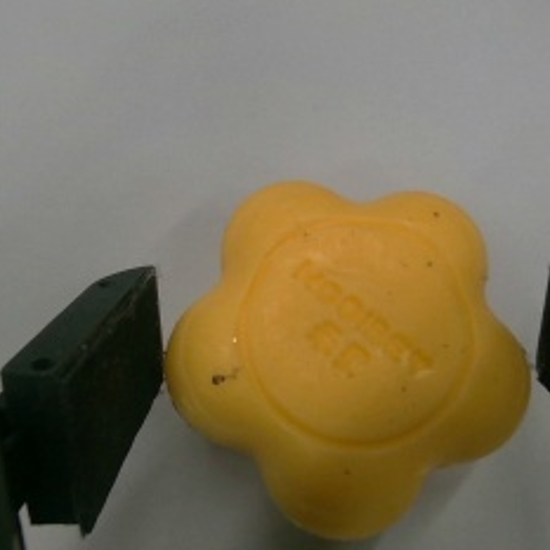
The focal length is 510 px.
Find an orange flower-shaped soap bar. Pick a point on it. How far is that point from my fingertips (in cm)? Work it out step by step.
Where the fingertips would meet: at (339, 301), depth ≈ 11.4 cm
Orange flower-shaped soap bar: at (348, 371), depth ≈ 8.5 cm
Forward = object depth - fingertip depth = 8.5 - 11.4 = -2.9 cm
Right of the fingertips ≈ -0.1 cm
Down from the fingertips ≈ 1.0 cm
Distance = sqrt(forward^2 + right^2 + down^2) = sqrt((-2.9)^2 + (-0.1)^2 + 1.0^2) = 3.1 cm
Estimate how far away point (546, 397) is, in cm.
11.9
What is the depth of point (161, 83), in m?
0.140
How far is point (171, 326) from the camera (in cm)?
11.9
